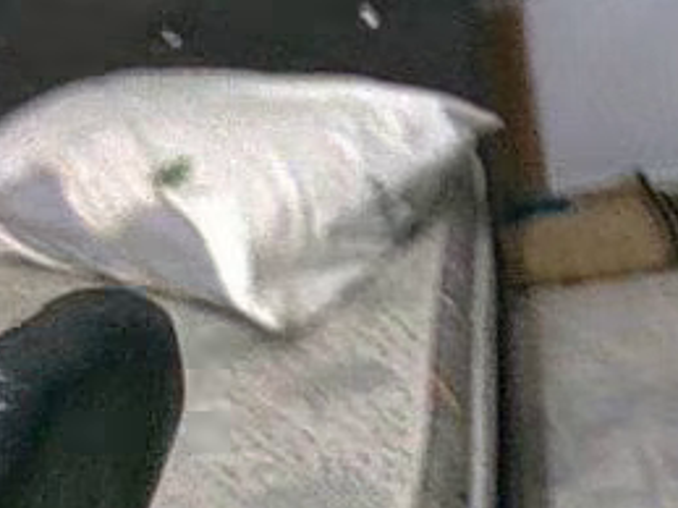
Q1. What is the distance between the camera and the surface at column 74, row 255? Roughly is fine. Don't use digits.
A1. Forty-five inches

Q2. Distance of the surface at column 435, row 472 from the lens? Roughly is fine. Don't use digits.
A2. Twenty-nine inches

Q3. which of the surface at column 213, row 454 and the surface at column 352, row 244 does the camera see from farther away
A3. The surface at column 352, row 244

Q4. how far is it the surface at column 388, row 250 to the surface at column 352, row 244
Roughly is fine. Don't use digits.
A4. Two inches

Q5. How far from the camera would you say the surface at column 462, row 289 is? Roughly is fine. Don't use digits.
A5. Thirty-nine inches

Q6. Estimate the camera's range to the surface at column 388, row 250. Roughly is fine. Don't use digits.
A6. Forty-one inches

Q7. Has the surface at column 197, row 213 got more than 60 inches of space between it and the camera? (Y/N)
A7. N

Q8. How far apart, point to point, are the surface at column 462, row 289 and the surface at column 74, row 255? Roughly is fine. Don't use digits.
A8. Sixteen inches

